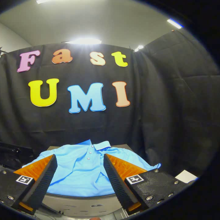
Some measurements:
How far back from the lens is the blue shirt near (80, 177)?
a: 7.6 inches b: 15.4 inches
a
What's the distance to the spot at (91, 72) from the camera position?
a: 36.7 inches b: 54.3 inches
a
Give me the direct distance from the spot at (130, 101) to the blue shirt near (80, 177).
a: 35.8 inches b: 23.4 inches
a
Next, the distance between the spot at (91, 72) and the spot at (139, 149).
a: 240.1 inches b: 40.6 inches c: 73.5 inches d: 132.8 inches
b
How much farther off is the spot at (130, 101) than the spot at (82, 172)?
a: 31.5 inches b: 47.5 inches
a
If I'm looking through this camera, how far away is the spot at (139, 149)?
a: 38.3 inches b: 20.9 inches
a
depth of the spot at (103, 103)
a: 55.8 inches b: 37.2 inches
b
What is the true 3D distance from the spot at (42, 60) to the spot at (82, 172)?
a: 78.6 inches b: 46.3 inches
b
